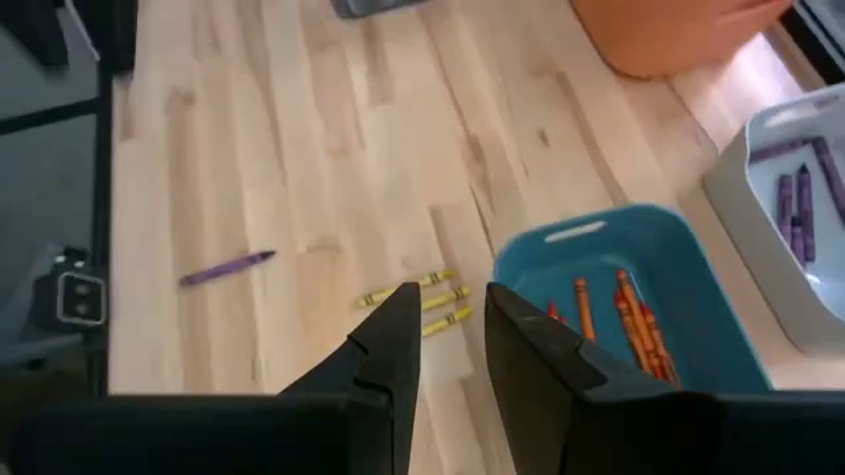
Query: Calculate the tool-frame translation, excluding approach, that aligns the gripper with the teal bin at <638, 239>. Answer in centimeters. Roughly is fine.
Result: 16 cm to the right, 7 cm down
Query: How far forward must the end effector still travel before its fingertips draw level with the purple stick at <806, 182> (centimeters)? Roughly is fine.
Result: Roughly 27 cm
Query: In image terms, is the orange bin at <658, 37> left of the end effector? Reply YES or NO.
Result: NO
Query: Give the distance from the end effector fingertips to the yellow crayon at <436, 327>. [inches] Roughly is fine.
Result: Roughly 10 in
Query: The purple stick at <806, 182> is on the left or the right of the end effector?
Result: Right
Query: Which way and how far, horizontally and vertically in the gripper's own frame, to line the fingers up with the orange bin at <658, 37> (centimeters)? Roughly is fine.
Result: 20 cm to the right, 9 cm up
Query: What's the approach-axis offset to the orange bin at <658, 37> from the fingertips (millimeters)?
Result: Roughly 312 mm
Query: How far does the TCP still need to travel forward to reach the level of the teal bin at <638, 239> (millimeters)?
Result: Roughly 219 mm
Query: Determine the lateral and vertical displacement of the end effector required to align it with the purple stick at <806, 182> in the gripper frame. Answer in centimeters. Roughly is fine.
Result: 33 cm to the right, 3 cm down
